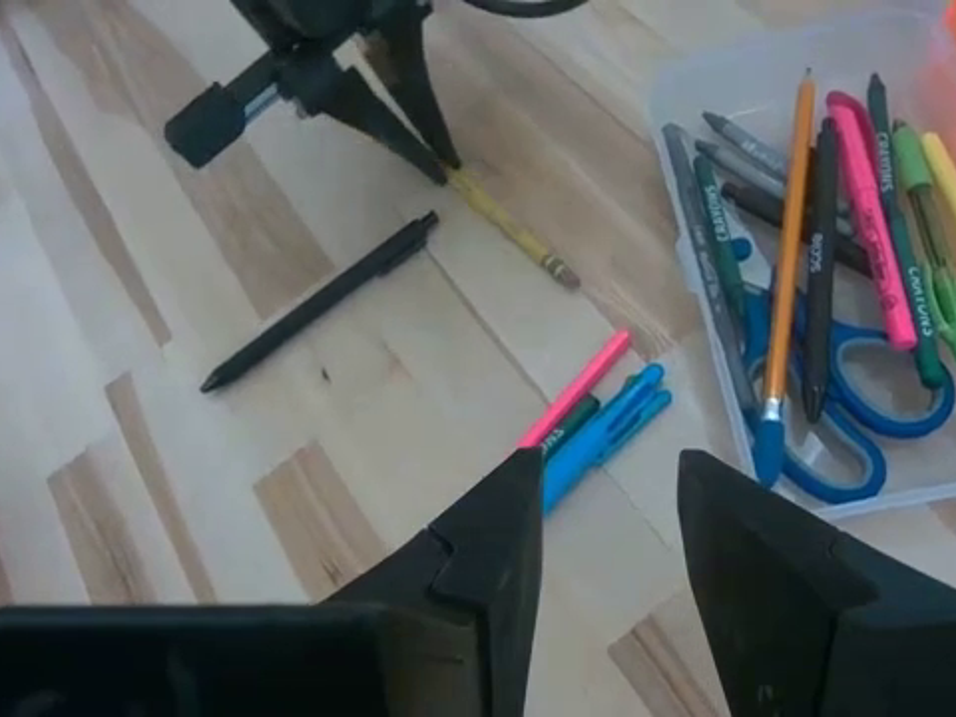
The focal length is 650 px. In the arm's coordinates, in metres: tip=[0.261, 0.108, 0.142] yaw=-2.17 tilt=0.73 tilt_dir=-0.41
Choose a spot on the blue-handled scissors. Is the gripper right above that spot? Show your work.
Blue-handled scissors: at (855, 417)
Where the gripper would land: (643, 547)
Gap right in the picture ≈ 0.084 m
Gap up in the picture ≈ 0.048 m
Picture right, in the arm's axes = (cos(yaw), sin(yaw)) = (cos(-2.17), sin(-2.17)) = (-0.564, -0.826)
Picture up, in the arm's axes = (-sin(yaw), cos(yaw)) = (0.826, -0.564)
Move = gap right × picture right + gap up × picture up = 0.084 × (-0.564, -0.826) + 0.048 × (0.826, -0.564) = (-0.008, -0.096) m
Target = tip + move = (0.261, 0.108) + (-0.008, -0.096) = (0.253, 0.012) m
Distance to move = √((-0.008)² + (-0.096)²) = 0.096 m
Lined up (within 0.02 m)? 0.096 ≥ 0.02, so no
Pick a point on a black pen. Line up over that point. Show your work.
Black pen: at (403, 245)
Where the gripper would land: (643, 547)
Gap right in the picture ≈ -0.115 m
Gap up in the picture ≈ 0.149 m
Picture right, in the arm's axes = (cos(yaw), sin(yaw)) = (cos(-2.17), sin(-2.17)) = (-0.564, -0.826)
Picture up, in the arm's axes = (-sin(yaw), cos(yaw)) = (0.826, -0.564)
Move = gap right × picture right + gap up × picture up = -0.115 × (-0.564, -0.826) + 0.149 × (0.826, -0.564) = (0.188, 0.011) m
Target = tip + move = (0.261, 0.108) + (0.188, 0.011) = (0.449, 0.119) m
Distance to move = √(0.188² + 0.011²) = 0.188 m
Lined up to begin with (within 0.02 m)? 0.188 ≥ 0.02, so no
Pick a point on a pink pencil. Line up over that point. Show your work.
Pink pencil: at (602, 361)
Where the gripper would land: (643, 547)
Gap right in the picture ≈ -0.014 m
Gap up in the picture ≈ 0.080 m
Picture right, in the arm's axes = (cos(yaw), sin(yaw)) = (cos(-2.17), sin(-2.17)) = (-0.564, -0.826)
Picture up, in the arm's axes = (-sin(yaw), cos(yaw)) = (0.826, -0.564)
Move = gap right × picture right + gap up × picture up = -0.014 × (-0.564, -0.826) + 0.080 × (0.826, -0.564) = (0.074, -0.034) m
Target = tip + move = (0.261, 0.108) + (0.074, -0.034) = (0.335, 0.074) m
Distance to move = √(0.074² + (-0.034)²) = 0.081 m
Lined up to begin with (within 0.02 m)? 0.081 ≥ 0.02, so no
